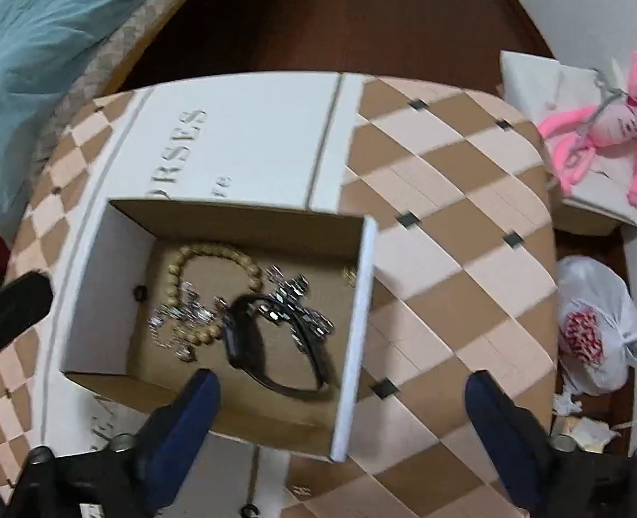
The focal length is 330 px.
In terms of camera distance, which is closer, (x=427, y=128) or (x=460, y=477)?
(x=460, y=477)

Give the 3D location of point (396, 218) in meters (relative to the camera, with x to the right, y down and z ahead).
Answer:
(0.057, -0.030, 0.240)

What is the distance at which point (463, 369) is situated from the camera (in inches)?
7.86

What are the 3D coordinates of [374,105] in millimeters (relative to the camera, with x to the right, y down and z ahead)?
(49, -140, 279)

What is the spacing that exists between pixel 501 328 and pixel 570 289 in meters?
0.482

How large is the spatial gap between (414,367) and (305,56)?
1058 mm

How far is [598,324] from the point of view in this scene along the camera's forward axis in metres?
0.424

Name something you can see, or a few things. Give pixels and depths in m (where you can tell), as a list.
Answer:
- knotted plastic bag (599, 330): 0.413 m
- open cardboard box (235, 324): 0.196 m
- pink plush toy (621, 125)

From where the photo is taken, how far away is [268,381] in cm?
19.8

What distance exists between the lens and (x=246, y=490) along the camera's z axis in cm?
18.8

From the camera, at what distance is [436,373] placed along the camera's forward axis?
202 mm

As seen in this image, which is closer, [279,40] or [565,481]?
[565,481]

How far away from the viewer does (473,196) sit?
0.240 metres

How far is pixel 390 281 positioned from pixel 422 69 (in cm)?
94.4

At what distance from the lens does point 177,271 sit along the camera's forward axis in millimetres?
239

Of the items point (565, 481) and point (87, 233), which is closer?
point (565, 481)

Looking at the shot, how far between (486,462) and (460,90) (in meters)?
0.322

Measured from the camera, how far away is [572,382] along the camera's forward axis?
1.712 feet
